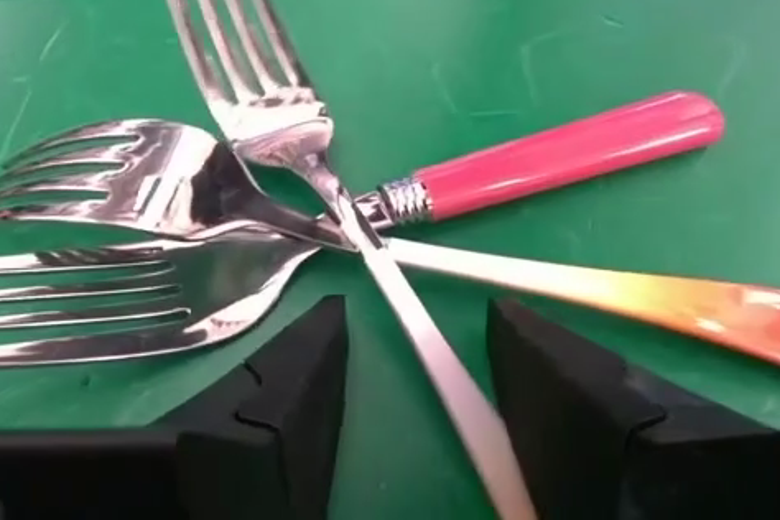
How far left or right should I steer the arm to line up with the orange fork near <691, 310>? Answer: Around 5.1 cm to the right.
